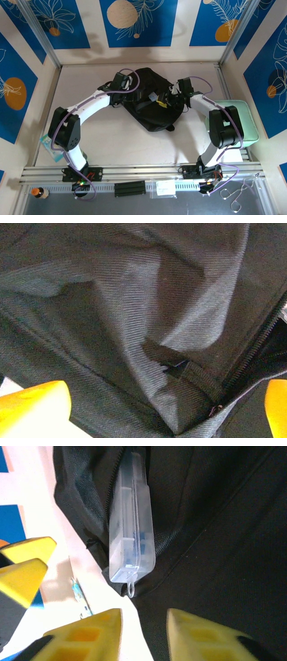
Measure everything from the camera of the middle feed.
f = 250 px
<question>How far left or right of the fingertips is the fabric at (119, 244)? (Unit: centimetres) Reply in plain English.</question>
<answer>That's 2.6 centimetres to the left.</answer>
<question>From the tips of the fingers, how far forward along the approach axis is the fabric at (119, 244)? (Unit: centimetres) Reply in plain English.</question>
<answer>6.2 centimetres ahead.</answer>
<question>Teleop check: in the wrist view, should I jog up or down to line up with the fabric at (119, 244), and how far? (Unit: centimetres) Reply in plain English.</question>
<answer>That's 4.0 centimetres up, gripper frame.</answer>
